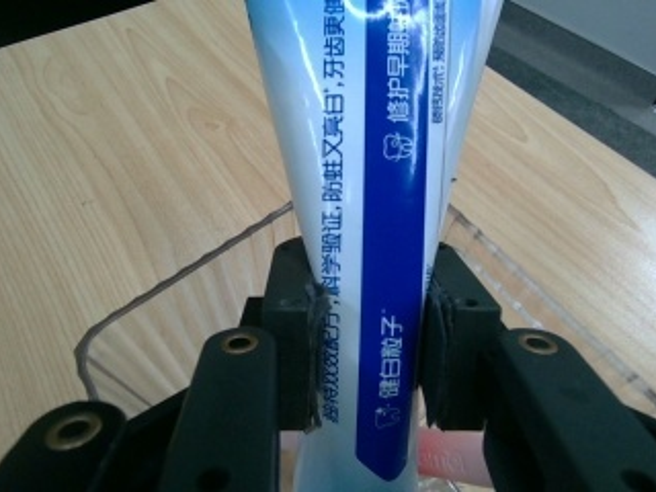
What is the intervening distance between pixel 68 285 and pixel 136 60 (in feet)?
0.62

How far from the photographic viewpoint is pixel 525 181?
0.900ft

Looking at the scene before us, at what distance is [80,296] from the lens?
0.712ft

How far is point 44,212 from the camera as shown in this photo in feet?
0.80

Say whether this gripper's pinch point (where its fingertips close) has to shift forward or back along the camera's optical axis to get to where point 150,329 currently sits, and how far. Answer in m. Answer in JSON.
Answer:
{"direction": "forward", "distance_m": 0.097}

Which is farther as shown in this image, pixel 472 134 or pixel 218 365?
pixel 472 134

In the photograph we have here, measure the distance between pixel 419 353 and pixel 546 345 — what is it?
2.2cm

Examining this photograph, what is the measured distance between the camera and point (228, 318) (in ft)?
0.70

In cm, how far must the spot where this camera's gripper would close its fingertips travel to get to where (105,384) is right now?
14.4

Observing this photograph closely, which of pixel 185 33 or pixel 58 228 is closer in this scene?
pixel 58 228

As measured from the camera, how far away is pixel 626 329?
222mm

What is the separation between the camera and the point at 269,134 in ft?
0.94

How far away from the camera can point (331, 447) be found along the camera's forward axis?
83 mm

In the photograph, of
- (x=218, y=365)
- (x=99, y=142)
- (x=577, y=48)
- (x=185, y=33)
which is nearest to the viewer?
(x=218, y=365)

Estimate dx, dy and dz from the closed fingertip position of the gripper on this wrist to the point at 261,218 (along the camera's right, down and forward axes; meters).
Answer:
(-0.044, -0.022, 0.136)

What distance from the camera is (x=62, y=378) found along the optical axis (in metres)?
0.20

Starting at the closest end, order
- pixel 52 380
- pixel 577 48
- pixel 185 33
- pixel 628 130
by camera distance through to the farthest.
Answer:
pixel 52 380 → pixel 185 33 → pixel 628 130 → pixel 577 48

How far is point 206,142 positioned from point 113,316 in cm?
12.4

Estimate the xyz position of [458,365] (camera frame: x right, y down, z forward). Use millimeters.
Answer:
(22, 20, 75)

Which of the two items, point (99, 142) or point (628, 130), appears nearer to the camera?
point (99, 142)

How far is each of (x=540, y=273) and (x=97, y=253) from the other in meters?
0.23

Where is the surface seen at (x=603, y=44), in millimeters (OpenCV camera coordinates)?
(796, -584, 1289)

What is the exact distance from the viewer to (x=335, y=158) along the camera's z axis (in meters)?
0.07

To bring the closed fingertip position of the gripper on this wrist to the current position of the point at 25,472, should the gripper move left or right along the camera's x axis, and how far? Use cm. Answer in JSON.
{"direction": "left", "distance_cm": 4.1}

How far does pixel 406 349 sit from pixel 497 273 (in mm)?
173

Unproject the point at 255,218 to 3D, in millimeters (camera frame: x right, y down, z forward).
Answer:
(-41, -15, 249)

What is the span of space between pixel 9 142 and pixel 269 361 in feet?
0.97
